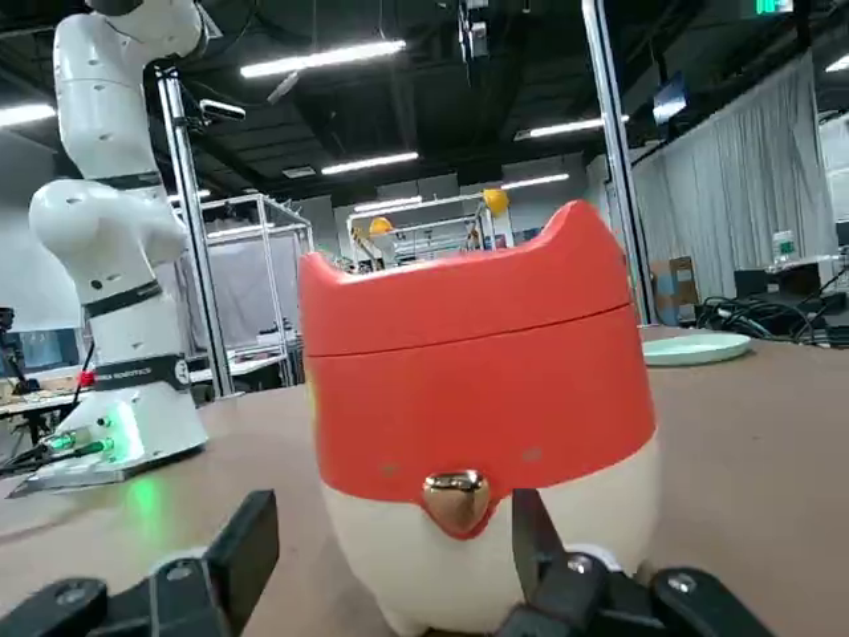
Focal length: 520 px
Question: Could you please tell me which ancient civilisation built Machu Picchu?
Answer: The Inca civilisation

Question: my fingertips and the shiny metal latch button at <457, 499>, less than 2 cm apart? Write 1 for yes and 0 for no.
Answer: 0

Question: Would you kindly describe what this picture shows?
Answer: A red and cream container stands on a brown table between two black gripper fingers, with a white robot arm on the left and a workshop-like room behind.

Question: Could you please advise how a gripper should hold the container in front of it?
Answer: Gently, by both sides, keeping it upright.

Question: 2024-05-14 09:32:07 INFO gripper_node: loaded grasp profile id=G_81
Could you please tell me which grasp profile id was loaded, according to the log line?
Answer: The loaded grasp profile id was G_81.

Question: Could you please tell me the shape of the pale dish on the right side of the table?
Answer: The pale dish is round.

